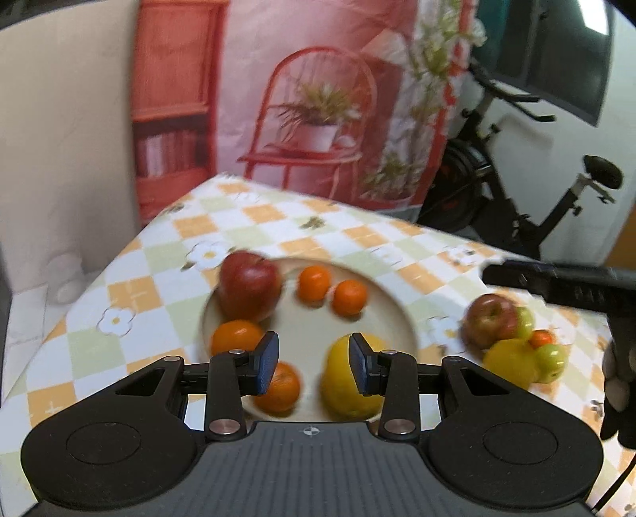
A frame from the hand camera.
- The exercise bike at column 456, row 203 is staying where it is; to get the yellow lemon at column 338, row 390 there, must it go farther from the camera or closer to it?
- Farther.
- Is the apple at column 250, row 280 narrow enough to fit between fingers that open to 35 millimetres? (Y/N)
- N.
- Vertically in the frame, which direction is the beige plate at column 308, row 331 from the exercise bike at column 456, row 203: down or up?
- Down.
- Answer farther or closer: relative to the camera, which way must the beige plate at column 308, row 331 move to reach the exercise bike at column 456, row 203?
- Farther.
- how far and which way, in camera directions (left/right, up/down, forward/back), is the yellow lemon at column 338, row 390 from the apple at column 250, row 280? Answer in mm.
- Right 68 millimetres, then down 74 millimetres, then back 44 millimetres.
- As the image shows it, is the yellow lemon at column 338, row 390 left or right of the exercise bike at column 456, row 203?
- Left.
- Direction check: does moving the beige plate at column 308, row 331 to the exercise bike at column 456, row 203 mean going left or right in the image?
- Right.
